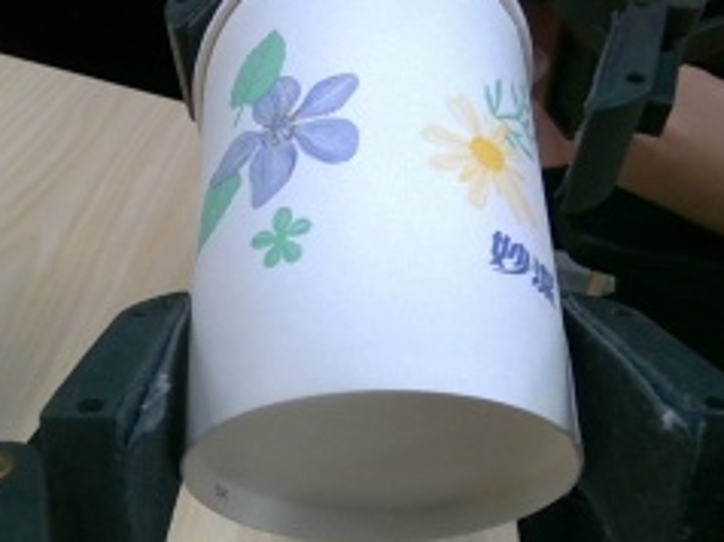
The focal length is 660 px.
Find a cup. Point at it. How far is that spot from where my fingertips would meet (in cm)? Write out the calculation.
Where the fingertips would meet: pixel (367, 342), depth ~ 11.4 cm
Cup: pixel (372, 239), depth ~ 7.2 cm
Ahead = object depth - fingertip depth = 7.2 - 11.4 = -4.2 cm
Right of the fingertips ~ -0.3 cm
Down from the fingertips ~ -1.4 cm
Total distance = sqrt(ahead**2 + right**2 + down**2) = sqrt((-4.2)**2 + (-0.3)**2 + (-1.4)**2) = 4.4 cm
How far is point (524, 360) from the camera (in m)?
0.071
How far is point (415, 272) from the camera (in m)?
0.070
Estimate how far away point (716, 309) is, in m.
0.411
